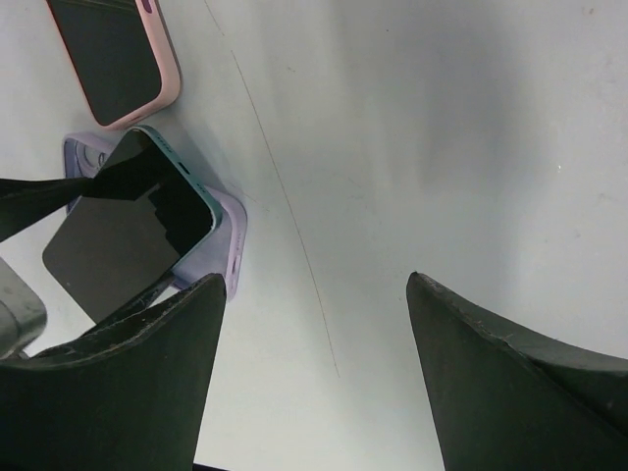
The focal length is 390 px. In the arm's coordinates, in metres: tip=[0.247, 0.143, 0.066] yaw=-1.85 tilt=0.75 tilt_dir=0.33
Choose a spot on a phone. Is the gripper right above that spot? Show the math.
Phone: at (116, 41)
Where the gripper would land: (364, 245)
Offset right in the picture ≈ -0.142 m
Offset up in the picture ≈ 0.104 m
Picture right, in the arm's axes = (cos(yaw), sin(yaw)) = (cos(-1.85), sin(-1.85)) = (-0.276, -0.961)
Picture up, in the arm's axes = (-sin(yaw), cos(yaw)) = (0.961, -0.276)
Move = offset right · picture right + offset up · picture up = -0.142 · (-0.276, -0.961) + 0.104 · (0.961, -0.276) = (0.139, 0.108) m
Target = tip + move = (0.247, 0.143) + (0.139, 0.108) = (0.386, 0.251) m
Distance to move = √(0.139² + 0.108²) = 0.176 m
Lined up (within 0.02 m)? 0.176 ≥ 0.02, so no
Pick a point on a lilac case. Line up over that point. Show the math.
Lilac case: at (85, 151)
Where the gripper would land: (364, 245)
Offset right in the picture ≈ -0.210 m
Offset up in the picture ≈ 0.042 m
Picture right, in the arm's axes = (cos(yaw), sin(yaw)) = (cos(-1.85), sin(-1.85)) = (-0.276, -0.961)
Picture up, in the arm's axes = (-sin(yaw), cos(yaw)) = (0.961, -0.276)
Move = offset right · picture right + offset up · picture up = -0.210 · (-0.276, -0.961) + 0.042 · (0.961, -0.276) = (0.098, 0.190) m
Target = tip + move = (0.247, 0.143) + (0.098, 0.190) = (0.345, 0.333) m
Distance to move = √(0.098² + 0.190²) = 0.214 m
Lined up already (within 0.02 m)? 0.214 ≥ 0.02, so no
